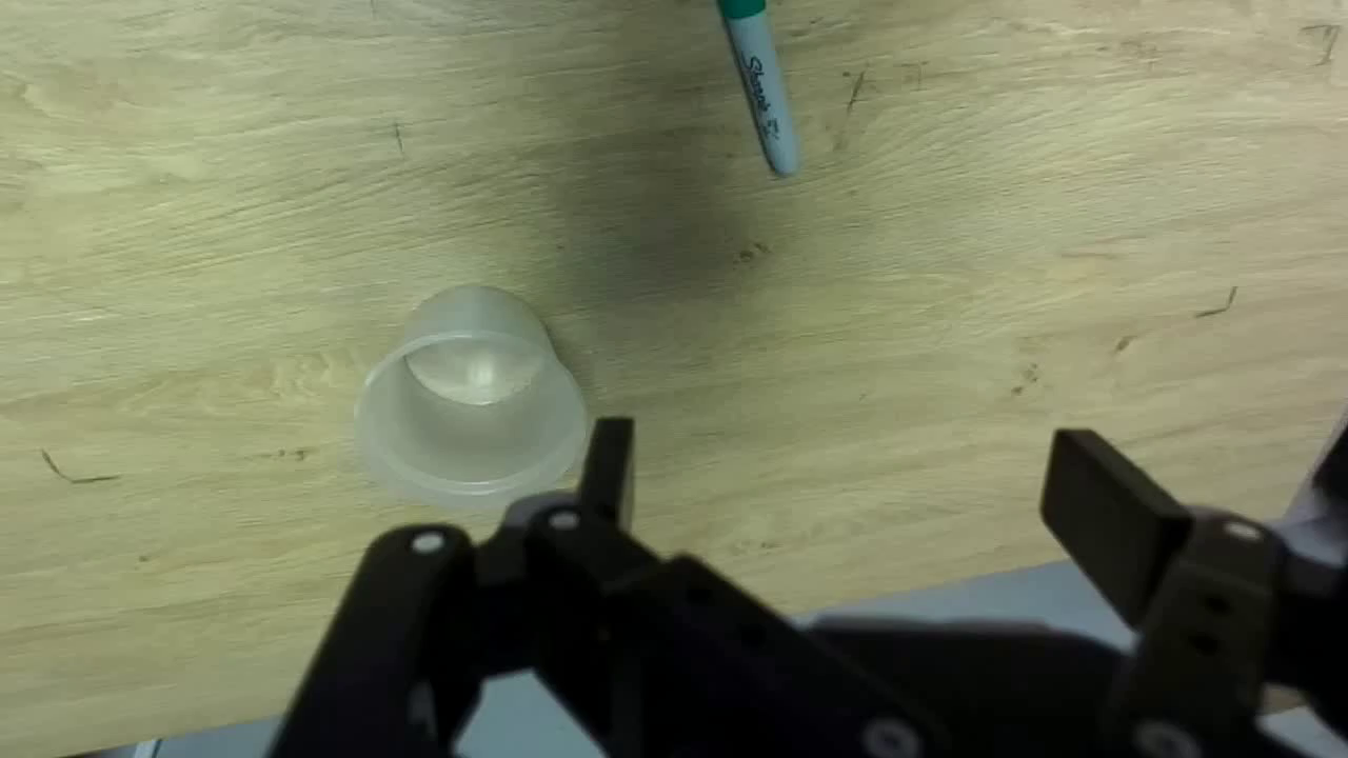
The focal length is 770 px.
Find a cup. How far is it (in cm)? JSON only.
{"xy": [474, 415], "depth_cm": 48.2}
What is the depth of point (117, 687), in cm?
55.8
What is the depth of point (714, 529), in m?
0.597
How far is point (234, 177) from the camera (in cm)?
38.2
